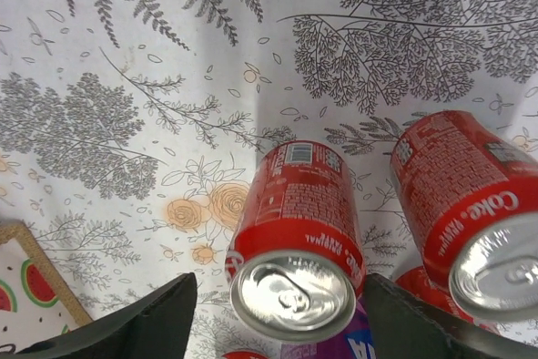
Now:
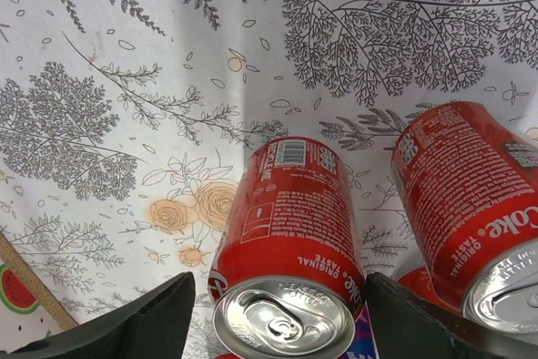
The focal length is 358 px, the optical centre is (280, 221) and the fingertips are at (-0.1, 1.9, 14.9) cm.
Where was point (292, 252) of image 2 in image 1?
[300, 231]
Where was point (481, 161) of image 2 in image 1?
[465, 158]
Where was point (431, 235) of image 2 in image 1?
[422, 222]
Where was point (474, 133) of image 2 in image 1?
[461, 135]
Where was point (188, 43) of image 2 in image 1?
[209, 57]
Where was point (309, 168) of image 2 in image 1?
[316, 165]
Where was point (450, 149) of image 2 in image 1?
[440, 149]
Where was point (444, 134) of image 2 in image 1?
[435, 137]
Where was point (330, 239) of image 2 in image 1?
[334, 222]
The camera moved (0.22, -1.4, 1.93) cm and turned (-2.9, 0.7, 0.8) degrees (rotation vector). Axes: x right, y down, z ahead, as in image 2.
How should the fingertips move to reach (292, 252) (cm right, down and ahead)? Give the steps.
In image 1: (300, 231)
Lens distortion: small
With the camera's turn undone = (300, 231) rotated by (2.9, -0.7, -0.8) degrees = (296, 213)
Shift in y = 213 − 252 = -39 px
Pixels from centre = 213 − 221 = -8 px
Depth = (focal length × move down − pixels from centre × move ahead) ÷ shift = (358 × (-1.4) − (-8) × 1.93) ÷ (-39) = (-501.2 − (-15.44)) ÷ (-39) = -485.76 ÷ (-39) = 12.5 cm
Right of the camera = (x − centre x) × depth ÷ focal length = (292 − 280) × 12.5 ÷ 358 = 0.4 cm
Down from the camera = (y − centre y) × depth ÷ focal length = (252 − 221) × 12.5 ÷ 358 = 1.1 cm
From the fingertips = (right, down, depth) − fingertips = (0.4, 1.1, 12.5) − (-0.1, 1.9, 14.9) = (0.5, -0.8, -2.4) cm
Between the fingers? no
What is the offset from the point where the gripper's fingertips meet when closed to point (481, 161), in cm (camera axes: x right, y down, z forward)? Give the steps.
In image 1: (465, 158)
Lens distortion: small
With the camera's turn undone = (465, 158) rotated by (2.9, -0.7, -0.8) degrees = (460, 137)
Shift in y = 137 − 161 = -24 px
Pixels from centre = 137 − 221 = -84 px
Depth = (focal length × move down − pixels from centre × move ahead) ÷ shift = (358 × (-1.4) − (-84) × 1.93) ÷ (-24) = (-501.2 − (-162.12)) ÷ (-24) = -339.08 ÷ (-24) = 14.1 cm
Right of the camera = (x − centre x) × depth ÷ focal length = (481 − 280) × 14.1 ÷ 358 = 7.9 cm
Down from the camera = (y − centre y) × depth ÷ focal length = (161 − 221) × 14.1 ÷ 358 = -2.4 cm
From the fingertips = (right, down, depth) − fingertips = (7.9, -2.4, 14.1) − (-0.1, 1.9, 14.9) = (8.0, -4.3, -0.8) cm
Between the fingers? no
